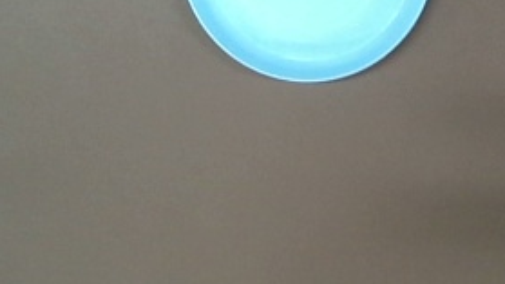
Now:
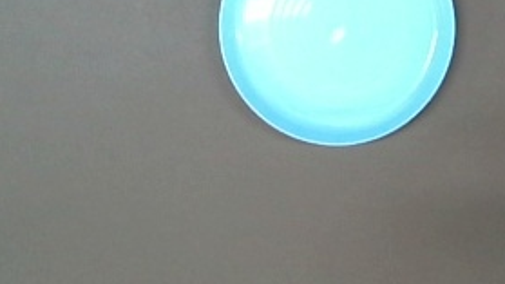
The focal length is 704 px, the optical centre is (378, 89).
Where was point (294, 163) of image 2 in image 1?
[252, 98]
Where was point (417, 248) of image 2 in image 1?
[377, 197]
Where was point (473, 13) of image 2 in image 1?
out of view
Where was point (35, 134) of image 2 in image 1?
out of view
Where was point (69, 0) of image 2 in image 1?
out of view
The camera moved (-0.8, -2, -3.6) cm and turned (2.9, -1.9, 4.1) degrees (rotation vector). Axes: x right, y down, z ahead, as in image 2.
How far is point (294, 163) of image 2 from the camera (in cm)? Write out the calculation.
Same point in image 1: (252, 98)
Lens distortion: small
With the camera's turn undone = (252, 98) rotated by (-2.9, 1.9, -4.1) degrees = (278, 142)
Disparity in y = 142 - 163 = -21 px
Pixels from centre = 142 - 89 = 53 px
Depth = (focal length * move down - pixels from centre * move ahead) / disparity = (704 * (-2) - 53 * (-3.6)) / (-21) = (-1408 - (-190.8)) / (-21) = -1217.2 / (-21) = 58.0 cm
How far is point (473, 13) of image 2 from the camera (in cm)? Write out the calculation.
Same point in image 1: out of view, so can't triangulate
Depth ≈ 56.7 cm
